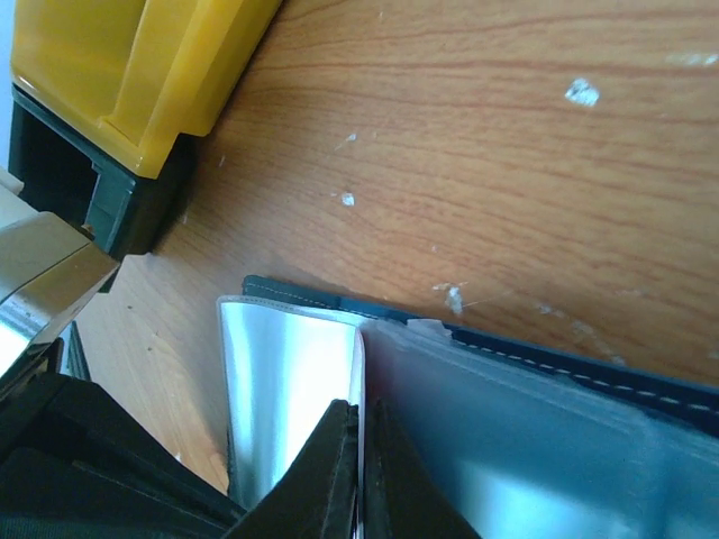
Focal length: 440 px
* **sideways offset of the yellow bin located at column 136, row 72 from fingertips (cm):** 9 to the left
* **the yellow bin above/below tool axis (wrist cam) (cm):** 6 up
